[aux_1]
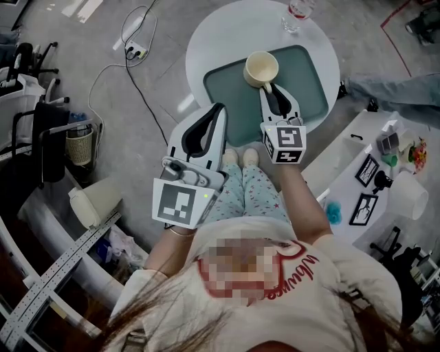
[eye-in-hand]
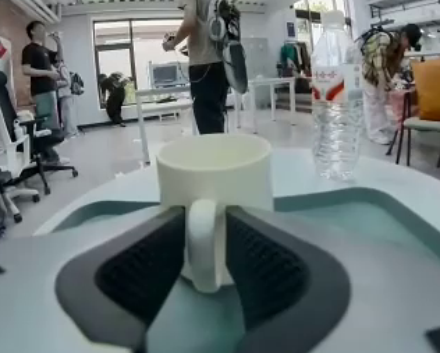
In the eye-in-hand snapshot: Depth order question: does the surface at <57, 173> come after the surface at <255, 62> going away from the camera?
no
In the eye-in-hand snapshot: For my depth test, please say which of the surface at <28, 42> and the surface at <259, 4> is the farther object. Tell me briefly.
The surface at <259, 4> is more distant.
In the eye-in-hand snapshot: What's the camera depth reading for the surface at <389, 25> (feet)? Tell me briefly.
About 7.2 feet from the camera.
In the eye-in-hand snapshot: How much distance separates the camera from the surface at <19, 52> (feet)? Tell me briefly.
I'd say 7.3 feet.
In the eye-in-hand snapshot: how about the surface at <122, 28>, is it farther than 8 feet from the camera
yes
